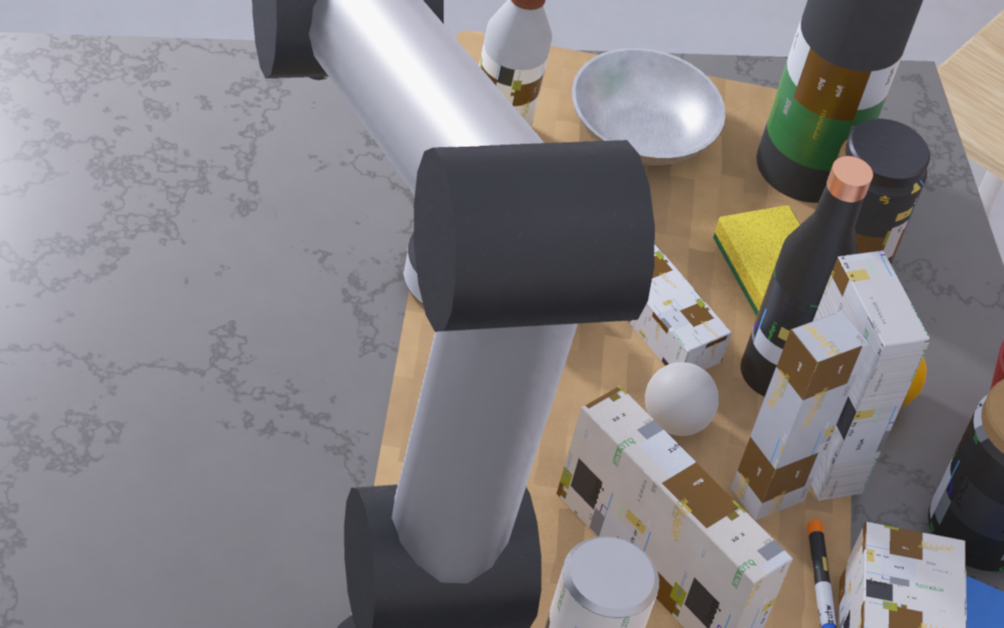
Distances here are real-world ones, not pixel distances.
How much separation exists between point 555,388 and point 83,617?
0.48 m

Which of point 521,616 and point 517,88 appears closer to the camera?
point 521,616

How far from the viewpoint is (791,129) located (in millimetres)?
2027

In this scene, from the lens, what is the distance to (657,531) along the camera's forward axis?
173.5 centimetres

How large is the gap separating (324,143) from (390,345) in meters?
0.22

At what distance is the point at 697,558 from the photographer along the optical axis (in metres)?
1.71

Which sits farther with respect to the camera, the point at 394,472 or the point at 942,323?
the point at 942,323

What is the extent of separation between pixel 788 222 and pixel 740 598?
0.43 metres

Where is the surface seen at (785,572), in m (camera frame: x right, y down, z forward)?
(0.199, 0.181, 1.698)

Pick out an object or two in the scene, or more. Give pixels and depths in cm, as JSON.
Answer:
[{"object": "ball", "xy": [682, 399], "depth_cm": 184.0}, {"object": "bowl", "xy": [649, 104], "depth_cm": 211.7}]

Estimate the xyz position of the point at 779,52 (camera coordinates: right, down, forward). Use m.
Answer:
(0.404, -0.380, 3.530)

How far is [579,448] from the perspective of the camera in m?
1.77

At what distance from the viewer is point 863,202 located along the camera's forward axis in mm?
1945

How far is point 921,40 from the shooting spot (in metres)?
3.60

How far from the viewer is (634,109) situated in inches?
83.04

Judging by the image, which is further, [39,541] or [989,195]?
[989,195]

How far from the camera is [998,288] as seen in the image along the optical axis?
80.47 inches

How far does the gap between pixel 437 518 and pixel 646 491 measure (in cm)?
30.4
